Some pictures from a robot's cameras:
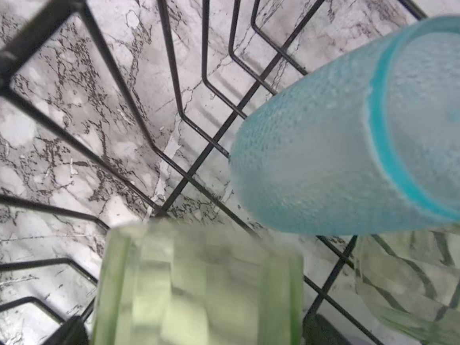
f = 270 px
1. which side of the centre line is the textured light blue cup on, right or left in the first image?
right
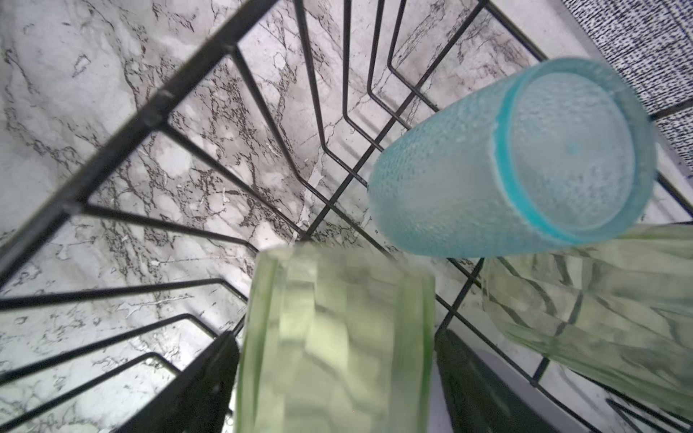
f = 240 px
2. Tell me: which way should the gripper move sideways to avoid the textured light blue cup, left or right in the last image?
left
